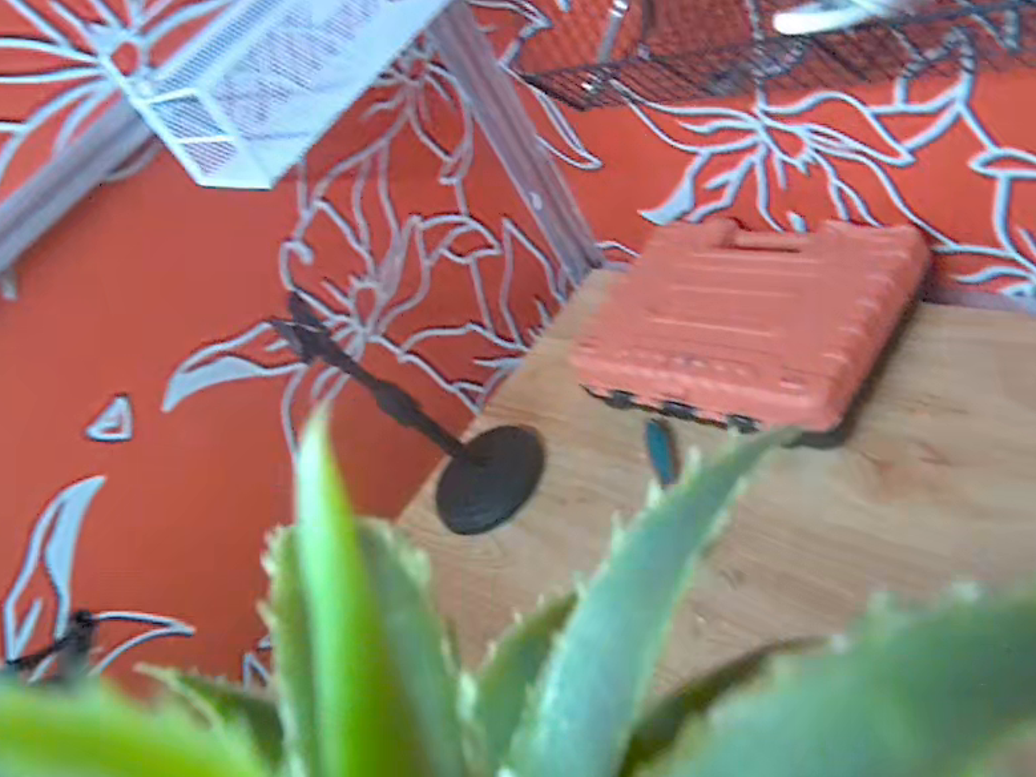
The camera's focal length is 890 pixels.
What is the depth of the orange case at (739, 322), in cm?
79.4
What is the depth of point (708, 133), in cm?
80.8
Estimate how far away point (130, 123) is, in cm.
72.8
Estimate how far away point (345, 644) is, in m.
0.074
